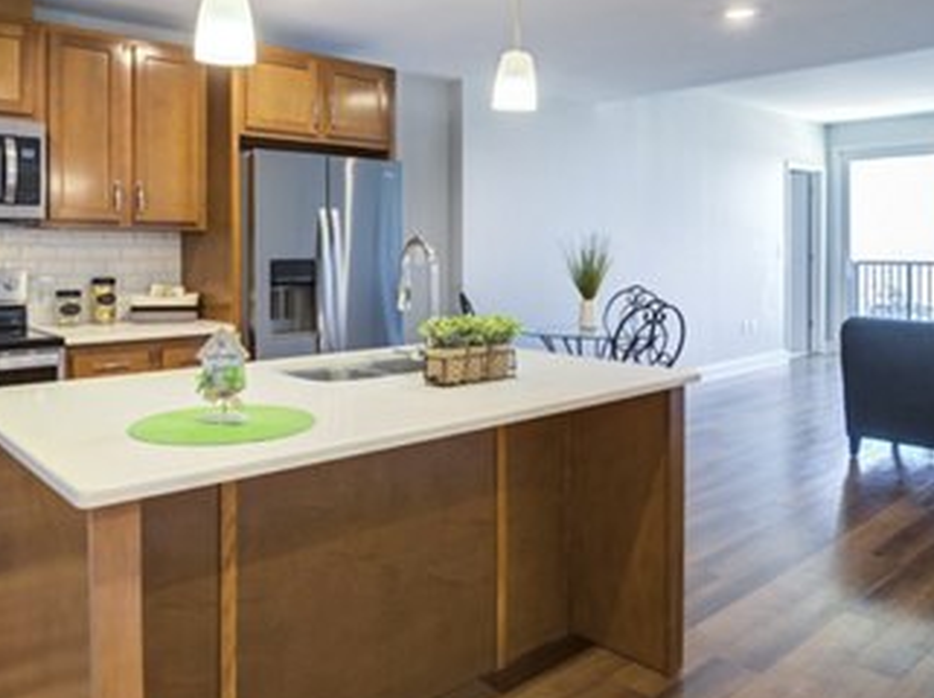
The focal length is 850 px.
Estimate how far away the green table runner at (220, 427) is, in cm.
179.9
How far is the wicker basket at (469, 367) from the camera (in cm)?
232.2
